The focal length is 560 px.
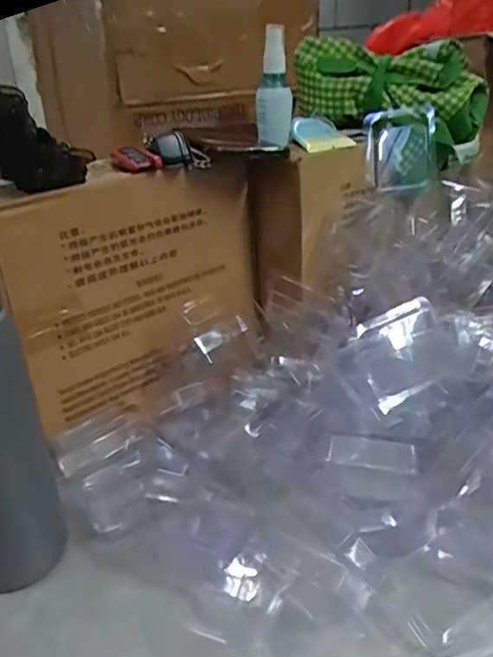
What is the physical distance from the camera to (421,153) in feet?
2.070

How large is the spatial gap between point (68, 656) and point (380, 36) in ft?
2.559

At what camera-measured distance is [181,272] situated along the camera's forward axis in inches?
23.48

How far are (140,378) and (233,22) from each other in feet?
1.568

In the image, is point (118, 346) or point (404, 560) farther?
point (118, 346)

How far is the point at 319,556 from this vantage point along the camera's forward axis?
1.477ft

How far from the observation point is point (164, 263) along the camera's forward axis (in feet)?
1.901

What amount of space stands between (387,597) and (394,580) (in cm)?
1.4

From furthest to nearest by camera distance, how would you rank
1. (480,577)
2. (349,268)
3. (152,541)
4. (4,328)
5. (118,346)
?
1. (349,268)
2. (118,346)
3. (152,541)
4. (480,577)
5. (4,328)

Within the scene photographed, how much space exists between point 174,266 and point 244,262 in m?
0.086

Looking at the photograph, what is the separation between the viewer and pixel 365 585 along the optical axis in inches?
16.77

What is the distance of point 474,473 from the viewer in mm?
461

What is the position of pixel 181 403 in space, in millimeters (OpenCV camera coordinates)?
(-67, 77, 583)

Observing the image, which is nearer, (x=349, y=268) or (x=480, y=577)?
(x=480, y=577)

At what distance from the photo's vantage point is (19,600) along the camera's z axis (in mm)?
446

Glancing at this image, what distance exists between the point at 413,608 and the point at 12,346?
1.114 ft

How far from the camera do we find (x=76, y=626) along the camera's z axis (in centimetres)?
42.6

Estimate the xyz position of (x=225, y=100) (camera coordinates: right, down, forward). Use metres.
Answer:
(-0.030, -0.321, 0.788)

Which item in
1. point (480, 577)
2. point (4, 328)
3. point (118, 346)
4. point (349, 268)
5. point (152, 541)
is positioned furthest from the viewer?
point (349, 268)

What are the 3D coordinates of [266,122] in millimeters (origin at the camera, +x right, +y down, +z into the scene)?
(22, -224, 611)

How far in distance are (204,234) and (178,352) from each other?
0.132 metres

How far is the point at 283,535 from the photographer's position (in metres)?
0.468

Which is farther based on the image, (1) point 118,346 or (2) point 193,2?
(2) point 193,2
